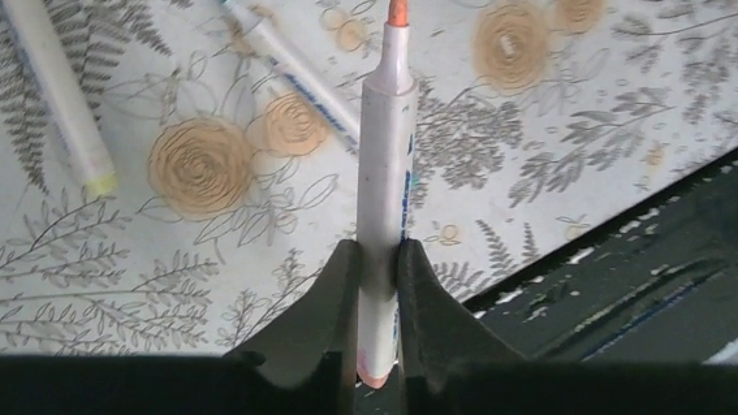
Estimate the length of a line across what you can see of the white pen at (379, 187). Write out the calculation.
Real size ≈ 1.2 cm
Edge pixels: (358, 186), (408, 189)
Apparent size = √((408 - 358)² + (189 - 186)²) = 50 px
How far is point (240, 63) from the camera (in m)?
0.217
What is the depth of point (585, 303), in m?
0.308
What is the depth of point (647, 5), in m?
0.281
